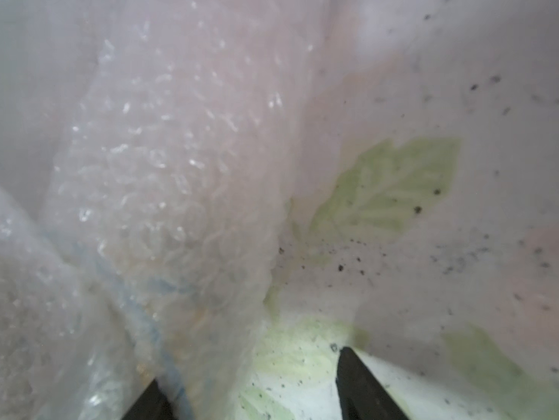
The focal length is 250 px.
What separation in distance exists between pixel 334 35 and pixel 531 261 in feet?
0.283

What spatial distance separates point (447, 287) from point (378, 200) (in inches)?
1.33

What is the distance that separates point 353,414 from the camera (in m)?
0.082

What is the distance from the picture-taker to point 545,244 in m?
0.076

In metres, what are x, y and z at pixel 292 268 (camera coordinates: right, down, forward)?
(0.005, 0.022, 0.106)

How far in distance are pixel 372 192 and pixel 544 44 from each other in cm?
5.3

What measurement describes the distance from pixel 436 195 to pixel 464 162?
11 mm

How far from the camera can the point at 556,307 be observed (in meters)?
0.078

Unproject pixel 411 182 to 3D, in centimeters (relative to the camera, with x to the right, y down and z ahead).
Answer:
(4.2, -0.8, 8.5)

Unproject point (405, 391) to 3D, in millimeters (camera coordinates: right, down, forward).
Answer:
(46, 63, 97)

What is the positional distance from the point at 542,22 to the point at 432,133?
0.032 metres

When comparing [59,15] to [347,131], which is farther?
[59,15]

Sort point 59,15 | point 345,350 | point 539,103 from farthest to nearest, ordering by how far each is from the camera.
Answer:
point 59,15
point 345,350
point 539,103

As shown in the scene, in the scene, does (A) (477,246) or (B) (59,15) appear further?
(B) (59,15)

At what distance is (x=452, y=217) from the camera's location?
0.083 m

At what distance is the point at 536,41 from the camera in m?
0.069

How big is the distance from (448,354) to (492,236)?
1.58 inches

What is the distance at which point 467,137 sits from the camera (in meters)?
0.078

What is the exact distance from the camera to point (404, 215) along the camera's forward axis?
87 mm

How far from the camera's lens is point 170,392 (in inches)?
2.83

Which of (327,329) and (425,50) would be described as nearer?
(425,50)

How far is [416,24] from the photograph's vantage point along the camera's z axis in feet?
0.253

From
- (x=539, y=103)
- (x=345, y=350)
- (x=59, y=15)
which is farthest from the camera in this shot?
(x=59, y=15)
